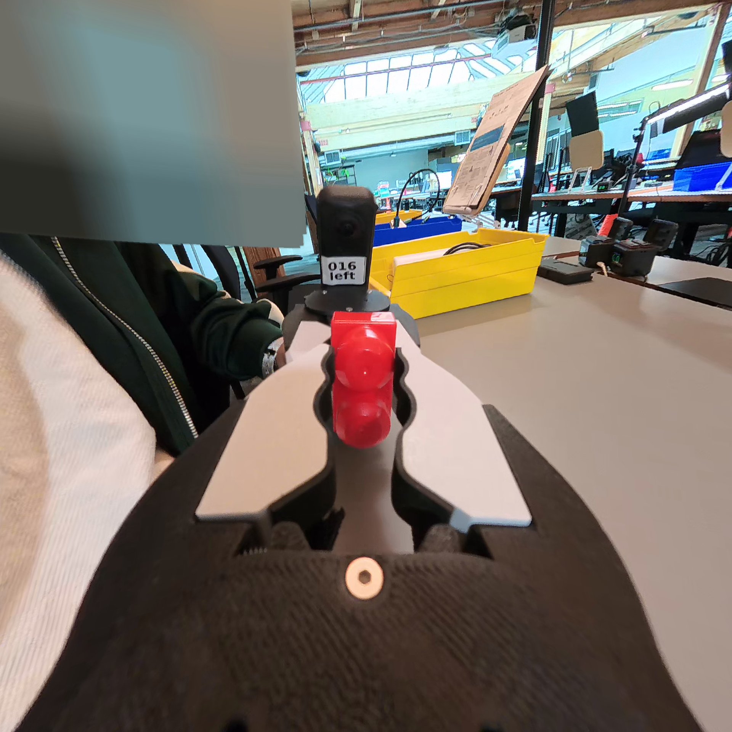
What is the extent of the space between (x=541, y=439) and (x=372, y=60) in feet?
22.383

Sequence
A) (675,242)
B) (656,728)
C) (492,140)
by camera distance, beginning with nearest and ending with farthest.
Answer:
1. (656,728)
2. (492,140)
3. (675,242)

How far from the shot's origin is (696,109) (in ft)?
4.952

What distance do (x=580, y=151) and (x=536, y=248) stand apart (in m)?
2.569

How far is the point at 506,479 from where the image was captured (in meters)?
0.072

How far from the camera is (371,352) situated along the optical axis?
133mm

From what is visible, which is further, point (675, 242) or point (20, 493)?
point (675, 242)

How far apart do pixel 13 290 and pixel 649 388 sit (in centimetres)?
51.6

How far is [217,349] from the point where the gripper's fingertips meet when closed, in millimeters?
296

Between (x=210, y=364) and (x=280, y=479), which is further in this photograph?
(x=210, y=364)

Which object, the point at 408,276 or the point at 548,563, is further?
the point at 408,276

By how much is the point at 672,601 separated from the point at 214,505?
23.4 cm

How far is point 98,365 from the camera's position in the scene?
21.2 cm

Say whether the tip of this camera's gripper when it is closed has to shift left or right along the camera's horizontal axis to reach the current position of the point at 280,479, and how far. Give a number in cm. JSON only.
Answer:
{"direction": "left", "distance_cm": 1.9}

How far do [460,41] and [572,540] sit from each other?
7063 millimetres

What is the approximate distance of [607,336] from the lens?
40.6 centimetres

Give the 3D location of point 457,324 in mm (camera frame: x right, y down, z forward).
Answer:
(151, -68, 506)

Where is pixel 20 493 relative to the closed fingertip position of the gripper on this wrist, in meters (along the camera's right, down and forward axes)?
(-0.183, 0.075, 0.018)

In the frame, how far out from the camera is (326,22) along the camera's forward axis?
420.2 cm

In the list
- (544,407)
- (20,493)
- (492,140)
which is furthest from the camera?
(492,140)

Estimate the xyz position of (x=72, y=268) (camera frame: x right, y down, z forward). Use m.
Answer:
(-0.224, -0.075, 0.234)

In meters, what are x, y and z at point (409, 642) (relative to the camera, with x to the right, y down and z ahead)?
(0.006, 0.039, 0.044)

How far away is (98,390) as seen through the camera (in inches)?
7.98

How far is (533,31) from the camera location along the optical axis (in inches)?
177.54

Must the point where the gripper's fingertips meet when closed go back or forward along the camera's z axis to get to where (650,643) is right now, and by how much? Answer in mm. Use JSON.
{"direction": "back", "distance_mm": 98}

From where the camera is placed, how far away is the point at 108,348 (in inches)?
8.76

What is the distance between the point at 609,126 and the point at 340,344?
24.202 feet
